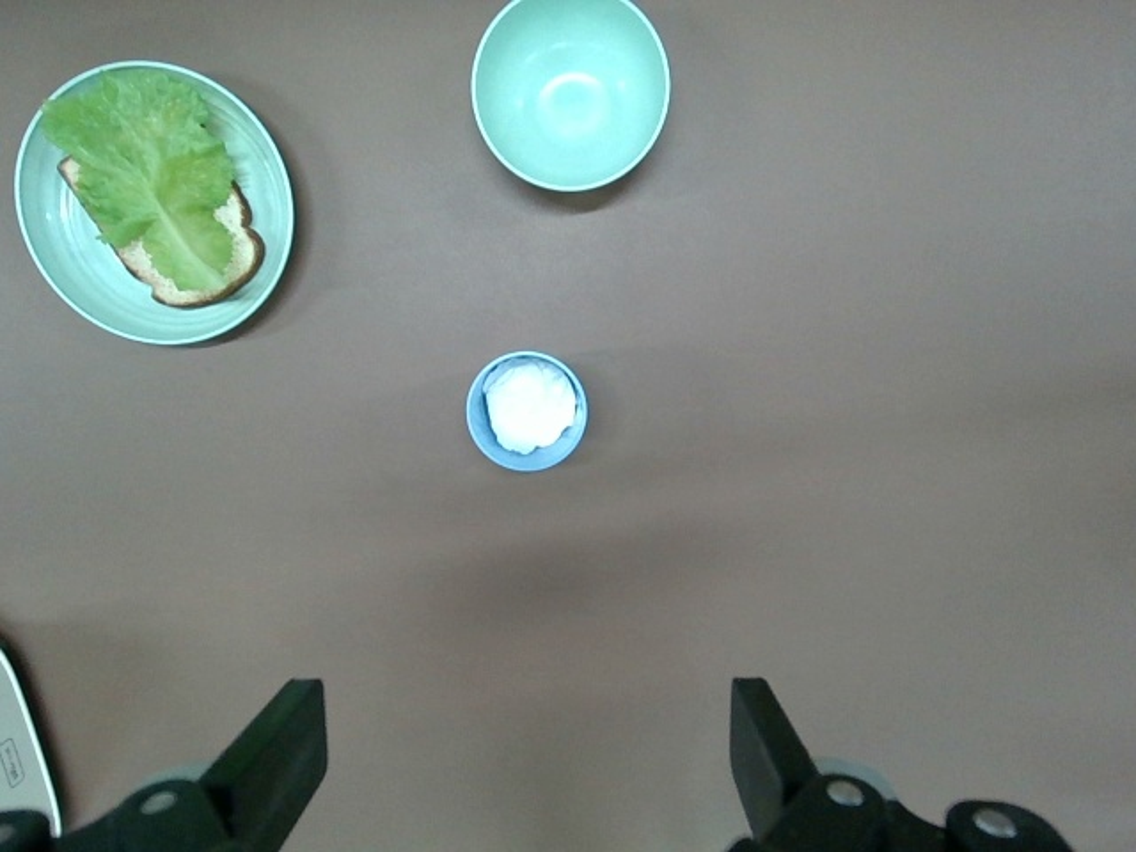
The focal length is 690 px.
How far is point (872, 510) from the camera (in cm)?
56.8
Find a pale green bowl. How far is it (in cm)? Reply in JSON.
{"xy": [570, 87], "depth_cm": 50.0}
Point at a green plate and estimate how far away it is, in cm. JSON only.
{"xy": [73, 258], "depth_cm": 51.7}
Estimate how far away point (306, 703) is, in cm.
13.9
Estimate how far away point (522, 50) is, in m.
0.484
